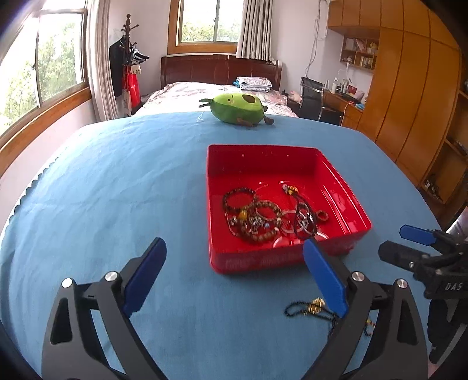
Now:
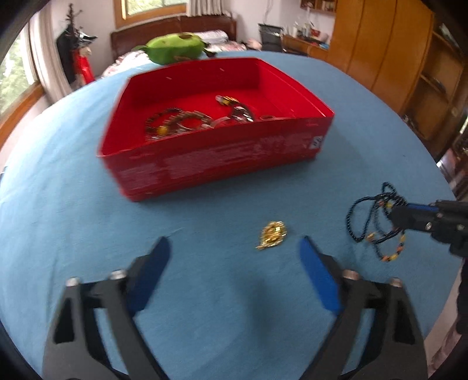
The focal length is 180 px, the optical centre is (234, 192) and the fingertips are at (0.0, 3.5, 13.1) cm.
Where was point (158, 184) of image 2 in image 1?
[246, 267]
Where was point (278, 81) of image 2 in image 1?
[333, 179]
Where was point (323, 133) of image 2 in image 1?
[361, 237]
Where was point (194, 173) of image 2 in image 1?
[274, 263]
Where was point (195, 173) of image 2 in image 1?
[274, 263]
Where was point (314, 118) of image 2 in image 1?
[359, 231]
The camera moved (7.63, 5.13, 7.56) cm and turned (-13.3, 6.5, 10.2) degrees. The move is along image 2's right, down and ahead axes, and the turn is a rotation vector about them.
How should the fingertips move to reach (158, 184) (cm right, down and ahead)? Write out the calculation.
Same point in image 1: (246, 267)
Lens distortion: too large to triangulate
Depth ≈ 16.5 cm
Right of the camera ≈ -7.4 cm
Down from the camera ≈ -0.8 cm
From the fingertips = (right, down, depth) − fingertips = (-7.4, -0.8, 16.5) − (0.0, 3.5, 13.1) = (-7.4, -4.3, 3.4) cm
Between the fingers? no
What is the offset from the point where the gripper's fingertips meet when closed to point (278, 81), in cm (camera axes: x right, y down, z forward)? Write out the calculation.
Same point in image 1: (333, 179)
Lens distortion: too large to triangulate
Depth ≈ 25.8 cm
Right of the camera ≈ 7.5 cm
Down from the camera ≈ -19.0 cm
From the fingertips = (right, down, depth) − fingertips = (7.5, -19.0, 25.8) − (0.0, 3.5, 13.1) = (7.5, -22.5, 12.7) cm
Between the fingers? no
